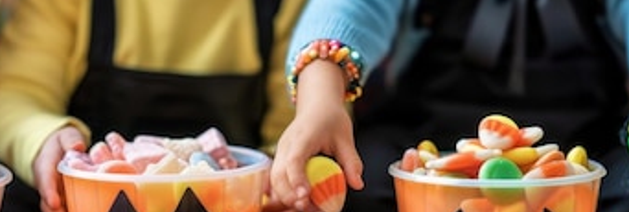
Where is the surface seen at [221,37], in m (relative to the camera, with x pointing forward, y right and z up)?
(1.66, -0.12, 0.09)

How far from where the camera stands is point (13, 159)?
57.5 inches

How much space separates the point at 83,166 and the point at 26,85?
0.42m

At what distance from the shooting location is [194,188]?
3.75ft

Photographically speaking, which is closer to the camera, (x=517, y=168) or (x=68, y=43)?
(x=517, y=168)

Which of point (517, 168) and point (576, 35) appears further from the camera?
point (576, 35)

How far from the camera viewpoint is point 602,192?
147 cm

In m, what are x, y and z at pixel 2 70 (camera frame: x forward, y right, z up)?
(1.59, -0.39, 0.04)

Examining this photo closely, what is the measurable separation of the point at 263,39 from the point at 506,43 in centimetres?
32

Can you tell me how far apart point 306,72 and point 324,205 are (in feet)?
0.62

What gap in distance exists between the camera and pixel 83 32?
1634mm

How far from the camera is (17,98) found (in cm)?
154

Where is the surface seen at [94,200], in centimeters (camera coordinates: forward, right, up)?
(116, -20, -9)

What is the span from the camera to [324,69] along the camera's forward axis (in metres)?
1.28

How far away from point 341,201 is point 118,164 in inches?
8.2

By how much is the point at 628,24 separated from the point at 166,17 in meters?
0.59

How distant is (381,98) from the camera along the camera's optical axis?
1.79 meters

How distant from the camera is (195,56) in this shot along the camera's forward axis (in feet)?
5.45

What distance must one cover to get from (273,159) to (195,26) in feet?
1.37

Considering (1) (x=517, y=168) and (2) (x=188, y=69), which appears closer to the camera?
(1) (x=517, y=168)

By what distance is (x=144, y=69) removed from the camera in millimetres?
1637
